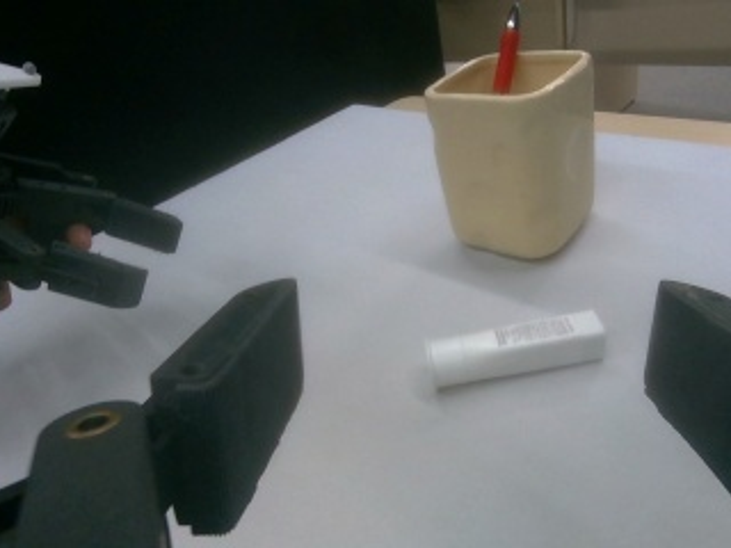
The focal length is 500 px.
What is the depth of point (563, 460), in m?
0.214
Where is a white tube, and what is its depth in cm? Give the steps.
Pixel: (558, 341)
Endpoints: (429, 364), (605, 333)
Size in the image = sqrt((605 - 429)**2 + (364 - 333)**2) = 179 px
Real size ~ 8.7 cm
Depth = focal length * real size / size in the image = 500 * 8.7 / 179 = 24.3 cm
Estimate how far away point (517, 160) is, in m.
0.280
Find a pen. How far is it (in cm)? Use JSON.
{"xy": [512, 33], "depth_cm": 31.2}
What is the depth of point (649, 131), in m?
0.497
